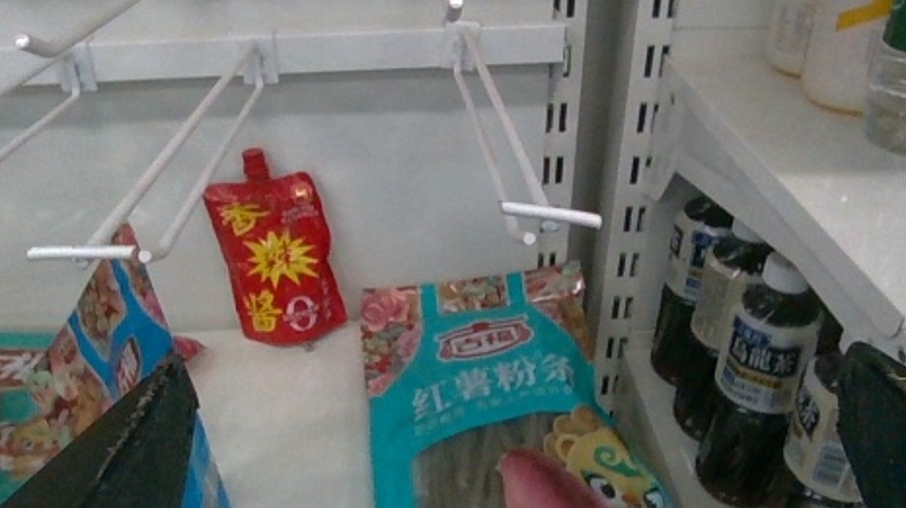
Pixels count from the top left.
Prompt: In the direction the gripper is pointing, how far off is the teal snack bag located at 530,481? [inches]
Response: Something like 10.6 in.

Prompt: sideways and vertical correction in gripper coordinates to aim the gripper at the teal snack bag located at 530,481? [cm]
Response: It's 5.3 cm to the right and 32.6 cm down.

